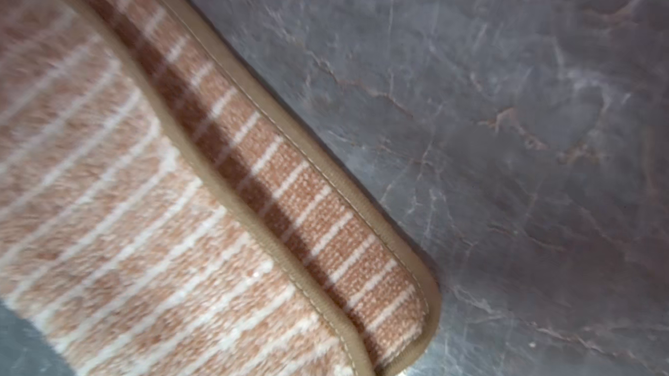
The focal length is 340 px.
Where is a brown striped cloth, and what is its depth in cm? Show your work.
Pixel: (123, 183)
Edges: (26, 318), (268, 95)
Size in the image = √((268 − 26)² + (318 − 95)²) = 329 px
Real size ≈ 14.3 cm
Distance from the camera = focal length × real size / size in the image = 340 × 14.3 / 329 = 14.8 cm
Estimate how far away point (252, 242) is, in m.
0.145
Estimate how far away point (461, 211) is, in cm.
13.9
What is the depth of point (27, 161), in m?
0.147
